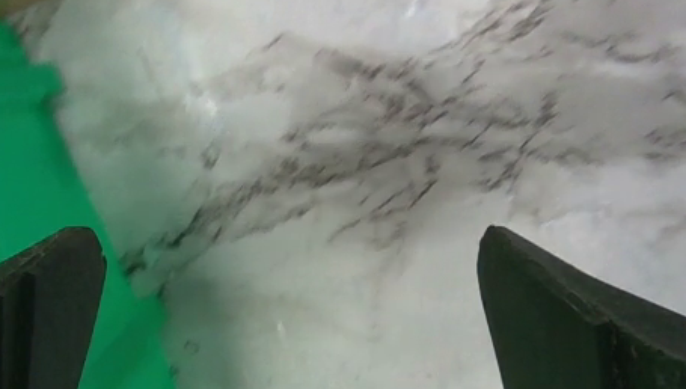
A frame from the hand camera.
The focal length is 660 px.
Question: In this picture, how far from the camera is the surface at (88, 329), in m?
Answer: From the viewpoint of this photo, the surface at (88, 329) is 0.141 meters away.

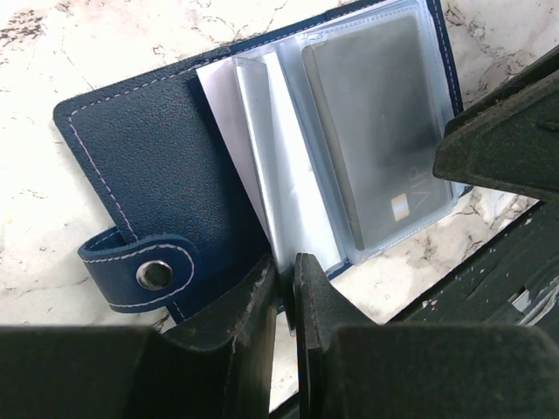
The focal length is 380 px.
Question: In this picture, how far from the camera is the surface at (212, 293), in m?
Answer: From the viewpoint of this photo, the surface at (212, 293) is 0.147 meters away.

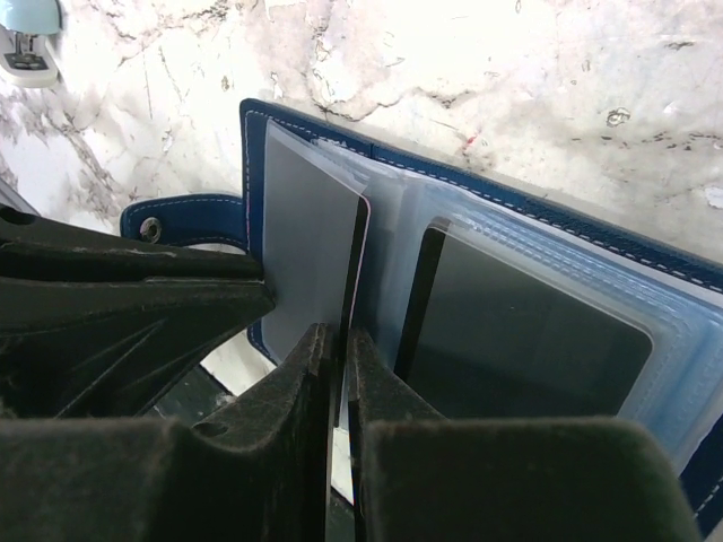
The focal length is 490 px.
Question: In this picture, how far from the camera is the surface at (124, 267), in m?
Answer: From the viewpoint of this photo, the surface at (124, 267) is 0.159 meters away.

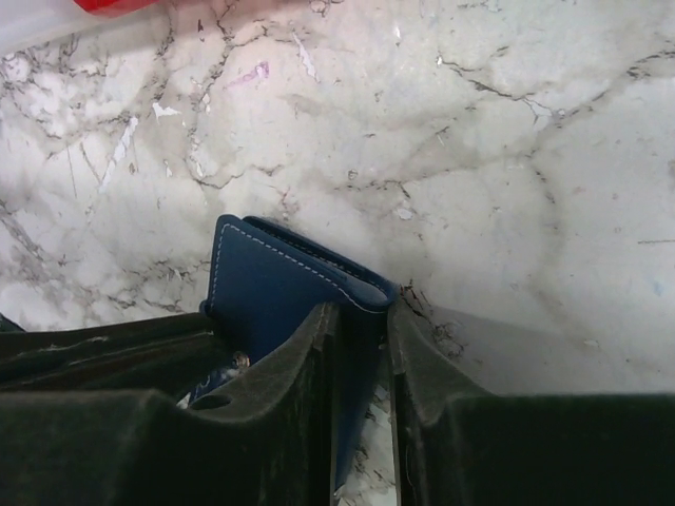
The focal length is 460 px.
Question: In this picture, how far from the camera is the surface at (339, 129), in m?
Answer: From the viewpoint of this photo, the surface at (339, 129) is 0.155 meters away.

